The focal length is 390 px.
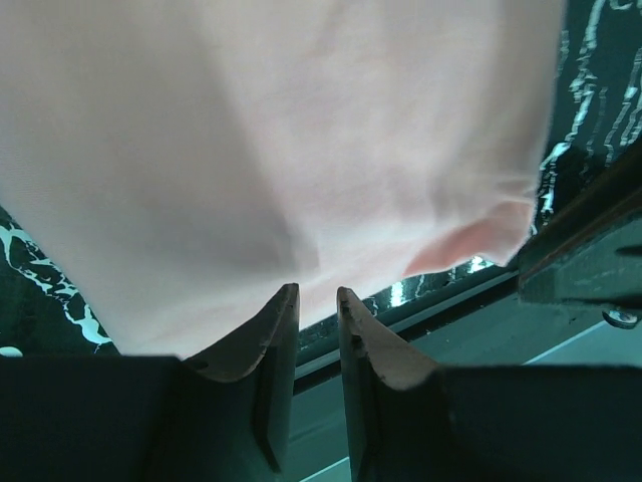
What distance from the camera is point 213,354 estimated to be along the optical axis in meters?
0.082

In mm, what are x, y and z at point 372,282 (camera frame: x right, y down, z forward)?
(25, 19, 194)

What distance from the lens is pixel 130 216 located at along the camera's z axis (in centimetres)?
12.9

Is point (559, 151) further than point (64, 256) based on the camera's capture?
Yes

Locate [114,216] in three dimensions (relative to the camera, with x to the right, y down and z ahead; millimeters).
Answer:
(-68, -9, 127)

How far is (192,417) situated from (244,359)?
34mm

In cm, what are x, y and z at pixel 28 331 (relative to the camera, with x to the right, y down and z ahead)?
(-13.0, 3.9, 17.1)

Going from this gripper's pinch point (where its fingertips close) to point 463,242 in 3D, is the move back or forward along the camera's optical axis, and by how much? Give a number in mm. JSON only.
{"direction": "forward", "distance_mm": 44}

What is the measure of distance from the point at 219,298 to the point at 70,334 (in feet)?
0.266

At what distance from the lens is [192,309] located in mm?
156

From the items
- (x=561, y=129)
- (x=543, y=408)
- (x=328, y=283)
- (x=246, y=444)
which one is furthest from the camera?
(x=561, y=129)

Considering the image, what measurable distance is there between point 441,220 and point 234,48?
0.381 feet

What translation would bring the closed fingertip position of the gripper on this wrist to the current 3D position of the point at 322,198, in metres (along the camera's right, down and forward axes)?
(0.002, -0.037, 0.003)

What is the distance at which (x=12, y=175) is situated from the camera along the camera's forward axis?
0.384ft

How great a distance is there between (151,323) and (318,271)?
70mm

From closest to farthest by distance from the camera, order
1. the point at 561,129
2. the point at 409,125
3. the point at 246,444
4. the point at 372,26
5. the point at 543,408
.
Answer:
the point at 543,408
the point at 246,444
the point at 372,26
the point at 409,125
the point at 561,129

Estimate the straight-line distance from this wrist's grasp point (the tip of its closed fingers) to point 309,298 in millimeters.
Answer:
29

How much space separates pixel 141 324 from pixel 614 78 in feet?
0.949

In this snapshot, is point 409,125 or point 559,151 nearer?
point 409,125

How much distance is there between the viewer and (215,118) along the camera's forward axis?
12.4cm

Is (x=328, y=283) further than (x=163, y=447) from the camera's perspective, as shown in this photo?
Yes

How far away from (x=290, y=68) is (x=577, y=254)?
11.4 centimetres

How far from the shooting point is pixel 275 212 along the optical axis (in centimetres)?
14.8

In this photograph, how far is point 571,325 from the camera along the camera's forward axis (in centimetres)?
39.2

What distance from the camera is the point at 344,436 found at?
0.330 metres

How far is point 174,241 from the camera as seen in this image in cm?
14.0

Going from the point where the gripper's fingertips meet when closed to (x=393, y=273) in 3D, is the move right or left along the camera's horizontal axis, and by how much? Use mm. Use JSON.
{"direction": "right", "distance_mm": 37}
